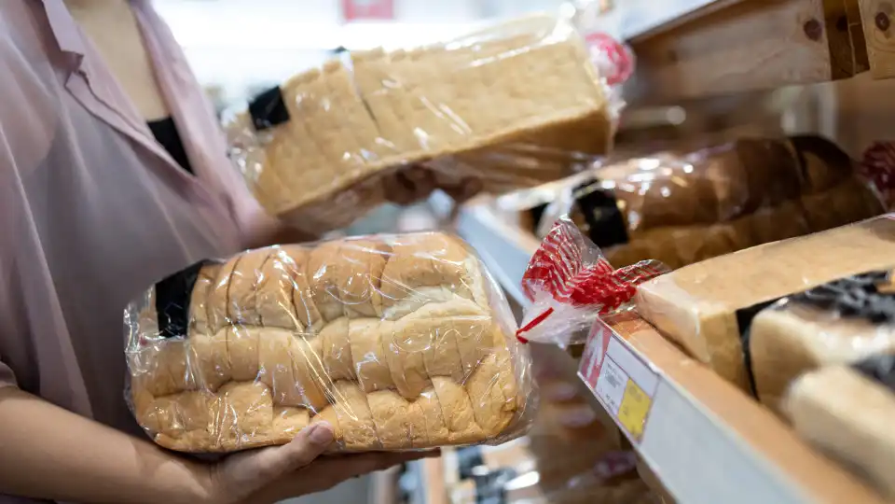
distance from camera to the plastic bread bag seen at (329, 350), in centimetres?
55.7cm
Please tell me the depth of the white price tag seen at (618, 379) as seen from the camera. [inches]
18.3in
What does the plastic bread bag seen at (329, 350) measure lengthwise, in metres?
0.264m
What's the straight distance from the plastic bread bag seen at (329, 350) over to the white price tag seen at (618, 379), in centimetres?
19.6cm
